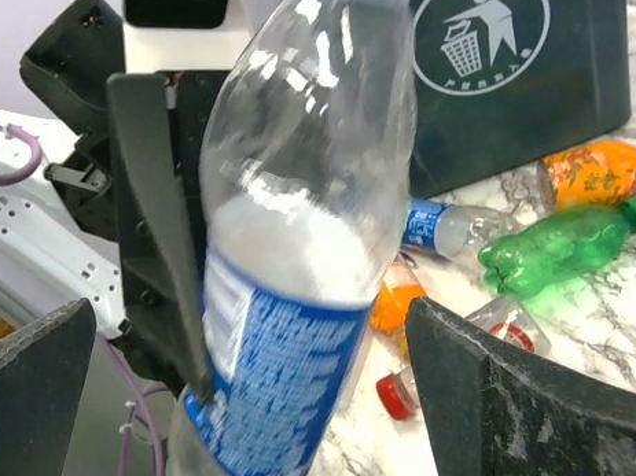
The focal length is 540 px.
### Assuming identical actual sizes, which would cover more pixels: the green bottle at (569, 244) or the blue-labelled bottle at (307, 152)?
the blue-labelled bottle

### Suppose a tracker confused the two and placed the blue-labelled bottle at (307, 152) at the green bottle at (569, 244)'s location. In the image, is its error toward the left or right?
right

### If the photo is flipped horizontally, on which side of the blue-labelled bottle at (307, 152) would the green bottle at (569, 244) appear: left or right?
left

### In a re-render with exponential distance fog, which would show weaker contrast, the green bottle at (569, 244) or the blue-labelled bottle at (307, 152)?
the green bottle

